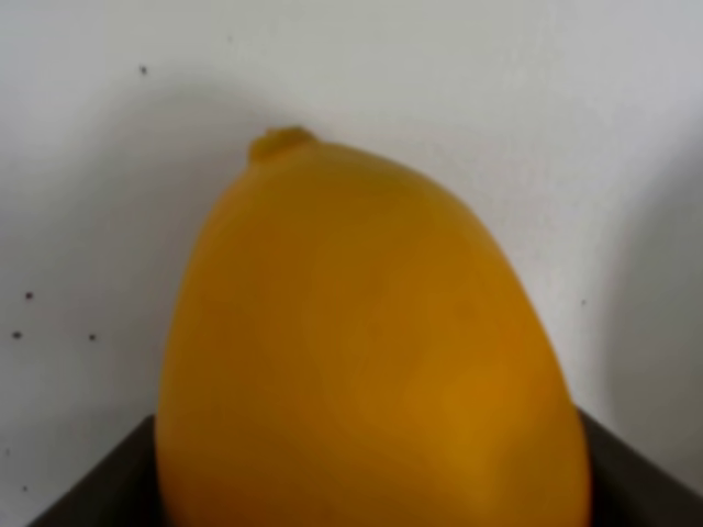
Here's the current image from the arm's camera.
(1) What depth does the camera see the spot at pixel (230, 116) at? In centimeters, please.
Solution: 11.2 cm
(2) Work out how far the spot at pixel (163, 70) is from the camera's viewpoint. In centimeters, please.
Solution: 10.9 cm
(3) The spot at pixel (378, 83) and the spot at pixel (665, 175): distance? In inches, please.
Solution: 2.2 in
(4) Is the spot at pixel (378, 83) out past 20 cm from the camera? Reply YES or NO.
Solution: NO
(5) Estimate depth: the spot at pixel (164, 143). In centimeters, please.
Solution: 11.1 cm
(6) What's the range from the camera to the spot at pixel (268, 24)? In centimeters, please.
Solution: 11.0 cm
